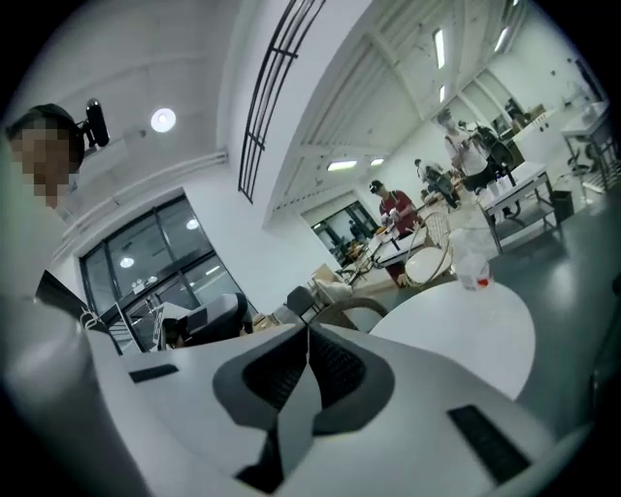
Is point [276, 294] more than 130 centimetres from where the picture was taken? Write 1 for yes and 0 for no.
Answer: 1
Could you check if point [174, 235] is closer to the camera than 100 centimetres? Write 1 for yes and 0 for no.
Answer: 0
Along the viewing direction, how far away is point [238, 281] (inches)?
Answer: ~113.4 inches
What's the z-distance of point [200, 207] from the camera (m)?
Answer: ~2.931 metres
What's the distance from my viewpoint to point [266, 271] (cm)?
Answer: ~315.3 centimetres
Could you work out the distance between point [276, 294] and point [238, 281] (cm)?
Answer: ~84.9 centimetres
